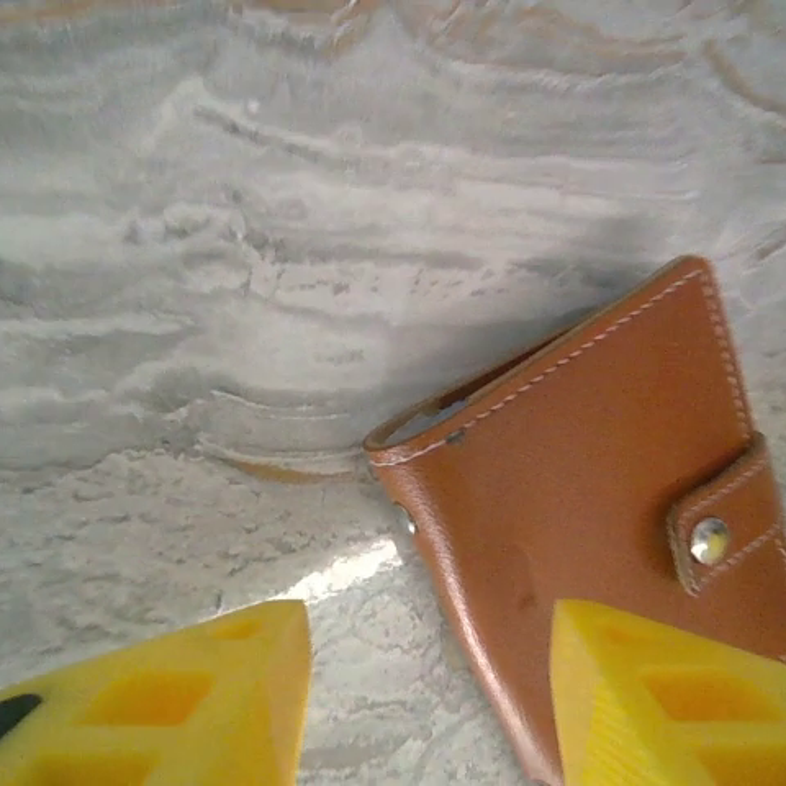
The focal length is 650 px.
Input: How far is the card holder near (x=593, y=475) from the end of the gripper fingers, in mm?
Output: 46 millimeters away.
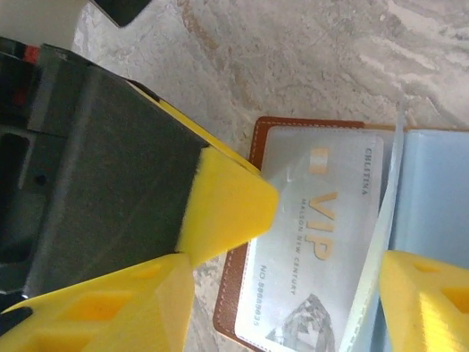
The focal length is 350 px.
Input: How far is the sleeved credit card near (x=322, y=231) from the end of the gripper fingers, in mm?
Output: 58 millimeters away.
